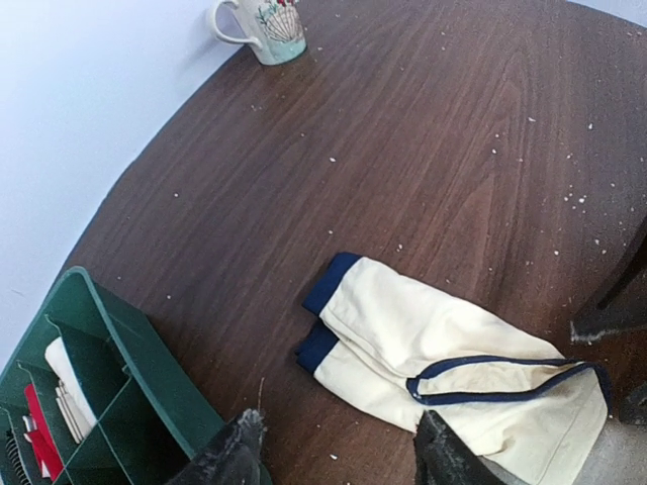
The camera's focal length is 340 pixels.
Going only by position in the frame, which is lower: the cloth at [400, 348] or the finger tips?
The finger tips.
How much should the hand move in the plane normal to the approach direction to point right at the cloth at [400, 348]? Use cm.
4.1 centimeters to the right, then 5.3 centimeters down.
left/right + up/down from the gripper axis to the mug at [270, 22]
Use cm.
8.4 centimeters to the left, then 20.5 centimeters up.
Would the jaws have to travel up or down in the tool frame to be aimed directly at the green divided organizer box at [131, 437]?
Down.
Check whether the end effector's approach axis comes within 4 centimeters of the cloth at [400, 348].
No.
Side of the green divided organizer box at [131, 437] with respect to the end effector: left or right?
Left.
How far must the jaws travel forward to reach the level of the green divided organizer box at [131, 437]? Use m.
0.055 meters.
